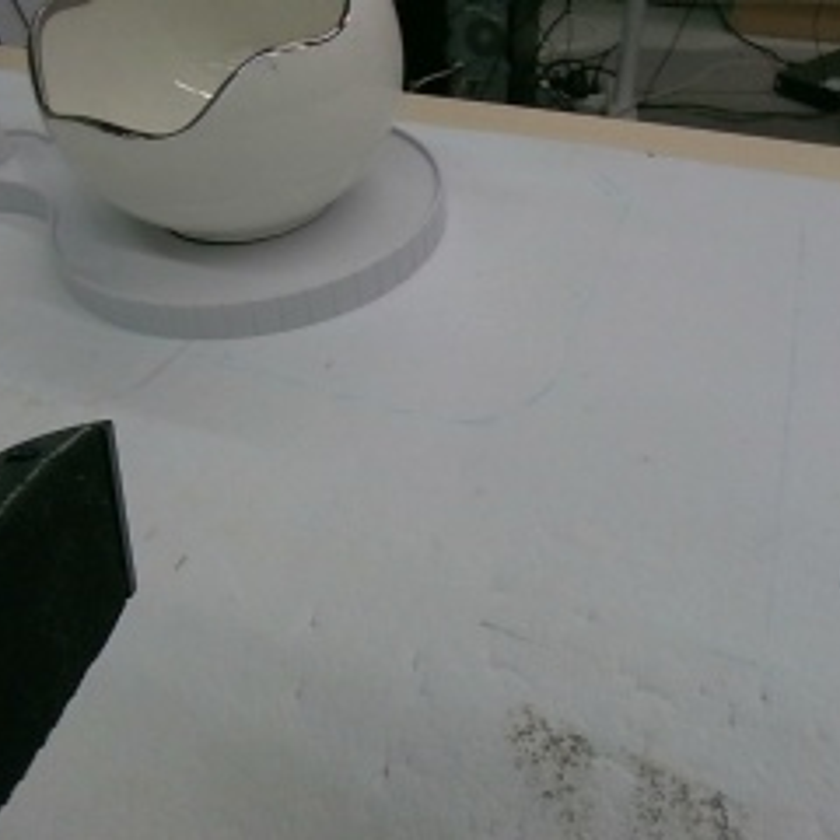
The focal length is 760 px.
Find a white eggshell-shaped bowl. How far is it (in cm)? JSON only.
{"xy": [218, 99], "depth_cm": 23.3}
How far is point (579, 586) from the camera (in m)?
0.196
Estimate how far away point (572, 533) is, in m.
0.208
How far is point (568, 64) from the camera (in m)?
1.977
